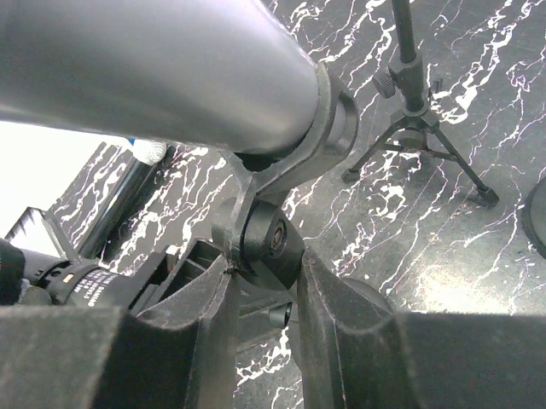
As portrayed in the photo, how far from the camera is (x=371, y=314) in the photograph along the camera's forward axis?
0.074 meters

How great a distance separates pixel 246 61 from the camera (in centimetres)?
6.9

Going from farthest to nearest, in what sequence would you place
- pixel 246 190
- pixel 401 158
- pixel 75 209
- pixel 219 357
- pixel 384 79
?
pixel 75 209
pixel 401 158
pixel 384 79
pixel 246 190
pixel 219 357

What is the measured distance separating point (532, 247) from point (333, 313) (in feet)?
1.086

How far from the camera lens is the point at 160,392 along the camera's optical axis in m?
0.048

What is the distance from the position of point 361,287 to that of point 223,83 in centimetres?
33.7

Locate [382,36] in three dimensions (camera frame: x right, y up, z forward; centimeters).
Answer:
(14.9, 23.5, 45.3)

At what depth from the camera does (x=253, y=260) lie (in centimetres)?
10.8

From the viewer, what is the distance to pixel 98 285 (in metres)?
0.209

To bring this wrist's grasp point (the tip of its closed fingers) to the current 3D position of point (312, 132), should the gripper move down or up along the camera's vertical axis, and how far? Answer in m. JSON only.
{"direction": "up", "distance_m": 0.041}

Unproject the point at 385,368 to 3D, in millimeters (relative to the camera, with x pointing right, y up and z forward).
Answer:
(14, -20, 40)

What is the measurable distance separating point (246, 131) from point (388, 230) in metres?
0.323

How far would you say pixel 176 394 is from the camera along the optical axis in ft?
0.180

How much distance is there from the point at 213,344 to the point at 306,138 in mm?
60

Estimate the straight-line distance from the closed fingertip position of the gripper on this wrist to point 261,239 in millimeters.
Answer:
45

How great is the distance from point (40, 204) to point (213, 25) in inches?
31.71

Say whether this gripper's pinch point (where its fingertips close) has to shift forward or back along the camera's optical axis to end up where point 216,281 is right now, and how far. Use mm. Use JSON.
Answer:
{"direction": "back", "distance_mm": 50}

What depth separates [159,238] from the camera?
51.8cm

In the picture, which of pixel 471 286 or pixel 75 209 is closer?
pixel 471 286

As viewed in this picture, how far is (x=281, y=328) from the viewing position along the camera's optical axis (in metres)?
0.267

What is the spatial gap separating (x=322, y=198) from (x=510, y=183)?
0.649ft

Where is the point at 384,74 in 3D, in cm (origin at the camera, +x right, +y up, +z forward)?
(8.3, 9.9, 24.8)

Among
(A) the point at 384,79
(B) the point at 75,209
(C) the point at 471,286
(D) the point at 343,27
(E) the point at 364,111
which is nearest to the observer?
(A) the point at 384,79

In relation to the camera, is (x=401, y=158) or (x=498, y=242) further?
(x=401, y=158)

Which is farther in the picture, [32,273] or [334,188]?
[334,188]

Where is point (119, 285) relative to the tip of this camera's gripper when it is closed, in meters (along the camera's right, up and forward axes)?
(-0.096, -0.029, 0.063)

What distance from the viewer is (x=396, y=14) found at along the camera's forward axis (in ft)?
0.681
